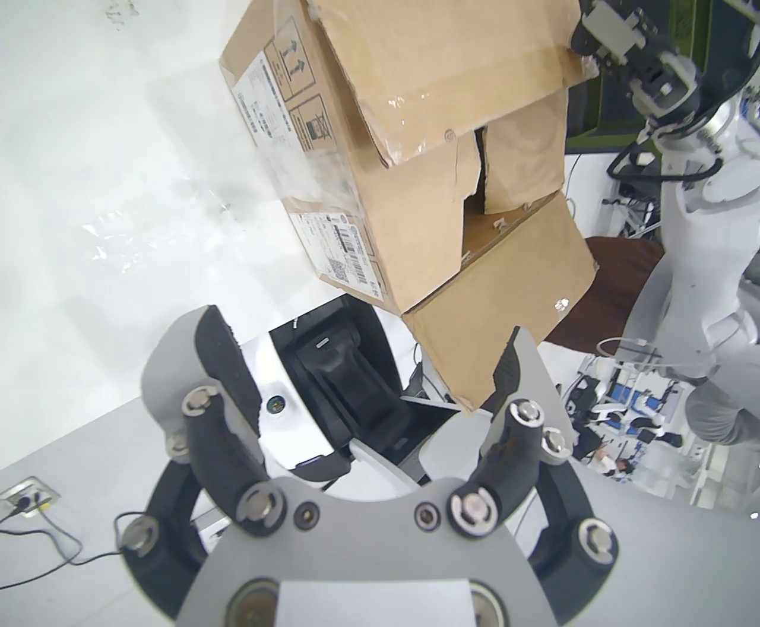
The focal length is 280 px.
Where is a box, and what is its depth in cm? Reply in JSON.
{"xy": [381, 234], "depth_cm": 21.3}
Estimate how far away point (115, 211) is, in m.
0.231
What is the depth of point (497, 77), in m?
0.204
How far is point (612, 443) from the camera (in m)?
4.198
